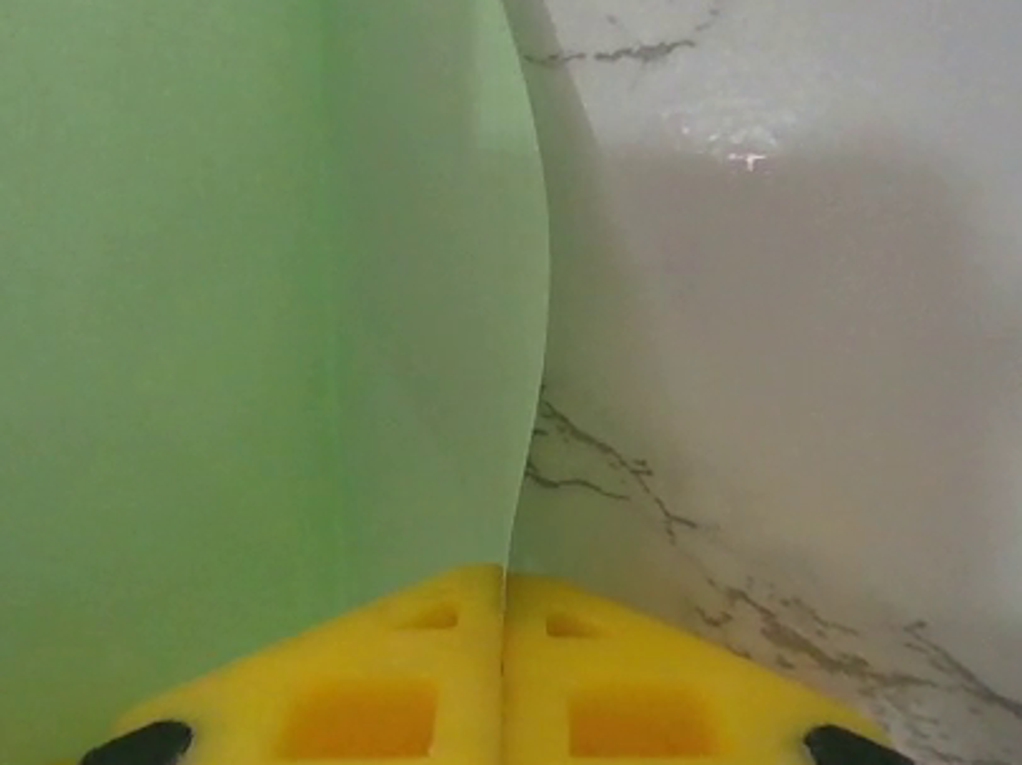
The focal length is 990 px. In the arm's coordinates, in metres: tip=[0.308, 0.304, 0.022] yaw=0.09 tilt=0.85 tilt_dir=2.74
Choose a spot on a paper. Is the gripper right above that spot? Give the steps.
Paper: at (122, 257)
Spot straight below the gripper: (571, 594)
Error right in the image ≈ -0.033 m
Error up in the image ≈ 0.034 m
Image right, in the arm's axes = (cos(yaw), sin(yaw)) = (cos(0.09), sin(0.09)) = (0.996, 0.090)
Image up, in the arm's axes = (-sin(yaw), cos(yaw)) = (-0.090, 0.996)
Move = error right × image right + error up × image up = -0.033 × (0.996, 0.090) + 0.034 × (-0.090, 0.996) = (-0.036, 0.031) m
New position = tip + move = (0.308, 0.304) + (-0.036, 0.031) = (0.272, 0.335) m
Distance to move = √((-0.036)² + 0.031²) = 0.048 m
Lined up (within 0.02 m)? 0.048 ≥ 0.02, so no
